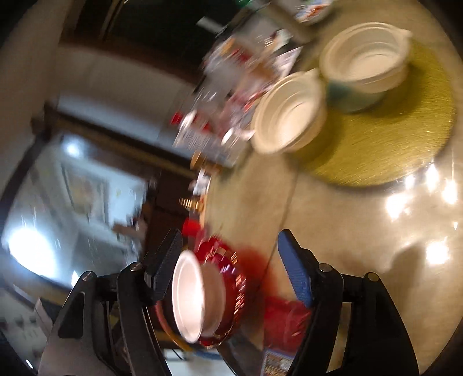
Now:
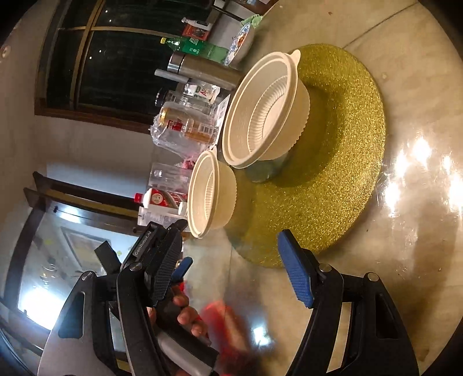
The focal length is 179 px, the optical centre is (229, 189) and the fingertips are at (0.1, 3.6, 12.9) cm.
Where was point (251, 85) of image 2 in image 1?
[352, 38]
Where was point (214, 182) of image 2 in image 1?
[306, 100]
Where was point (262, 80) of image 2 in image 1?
[359, 38]
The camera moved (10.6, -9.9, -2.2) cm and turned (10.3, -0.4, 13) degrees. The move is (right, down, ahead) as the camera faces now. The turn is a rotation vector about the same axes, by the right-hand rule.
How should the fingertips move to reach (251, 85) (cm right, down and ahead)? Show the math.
In image 1: (352, 38)
Lens distortion: too large to triangulate
Depth by eye ≈ 21.7 cm
Right of the camera ≈ 3.1 cm
Down from the camera ≈ -14.4 cm
Offset = (right, down, depth) − fingertips = (3.1, -14.4, 21.7) − (0.1, 3.6, 12.9) = (3.0, -18.0, 8.8) cm
Between the fingers? no
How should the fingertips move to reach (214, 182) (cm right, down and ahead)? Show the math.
In image 1: (306, 100)
Lens distortion: too large to triangulate
Depth by eye ≈ 23.1 cm
Right of the camera = (x − centre x) × depth ÷ focal length = (214 − 229) × 23.1 ÷ 179 = -1.9 cm
Down from the camera = (y − centre y) × depth ÷ focal length = (182 − 189) × 23.1 ÷ 179 = -0.9 cm
Offset = (right, down, depth) − fingertips = (-1.9, -0.9, 23.1) − (0.1, 3.6, 12.9) = (-2.0, -4.5, 10.2) cm
Between the fingers? no
